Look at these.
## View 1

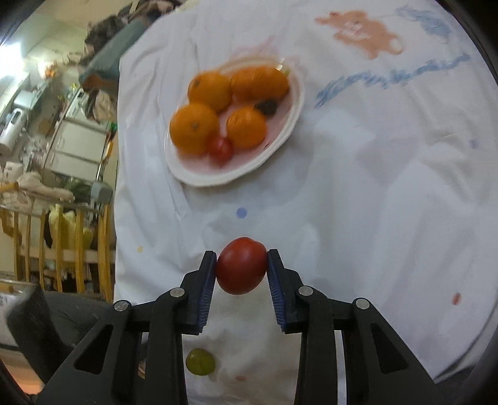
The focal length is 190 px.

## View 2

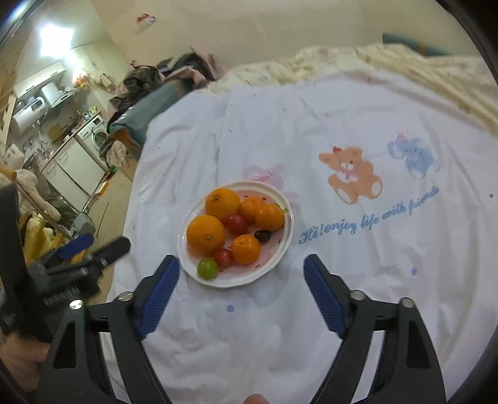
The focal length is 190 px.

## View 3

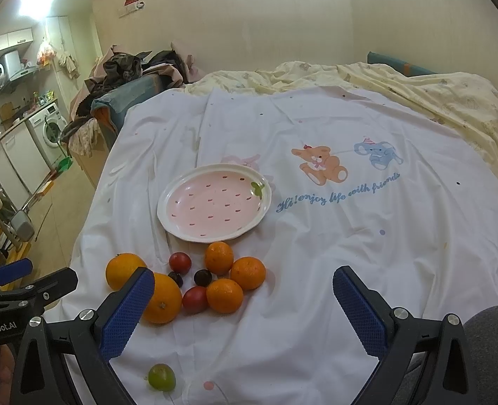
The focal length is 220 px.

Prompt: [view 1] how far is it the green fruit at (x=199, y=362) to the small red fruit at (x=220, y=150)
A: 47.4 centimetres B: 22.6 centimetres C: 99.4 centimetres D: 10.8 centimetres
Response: B

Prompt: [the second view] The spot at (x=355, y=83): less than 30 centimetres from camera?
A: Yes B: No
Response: B

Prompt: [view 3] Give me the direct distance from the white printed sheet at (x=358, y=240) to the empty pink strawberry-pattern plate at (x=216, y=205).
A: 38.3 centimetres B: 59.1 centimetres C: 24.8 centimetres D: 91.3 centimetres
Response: C

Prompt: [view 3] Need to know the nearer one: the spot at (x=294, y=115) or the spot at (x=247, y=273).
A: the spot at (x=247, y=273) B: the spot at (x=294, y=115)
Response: A

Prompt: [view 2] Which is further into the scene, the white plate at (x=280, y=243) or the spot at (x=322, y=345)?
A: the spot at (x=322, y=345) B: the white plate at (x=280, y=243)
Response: B

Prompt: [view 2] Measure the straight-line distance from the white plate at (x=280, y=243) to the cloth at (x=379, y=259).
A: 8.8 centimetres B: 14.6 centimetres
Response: B

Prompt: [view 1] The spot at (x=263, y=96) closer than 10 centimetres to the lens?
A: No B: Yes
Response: A

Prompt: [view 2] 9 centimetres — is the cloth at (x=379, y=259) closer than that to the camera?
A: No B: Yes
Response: A

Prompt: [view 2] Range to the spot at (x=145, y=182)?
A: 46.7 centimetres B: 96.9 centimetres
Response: A

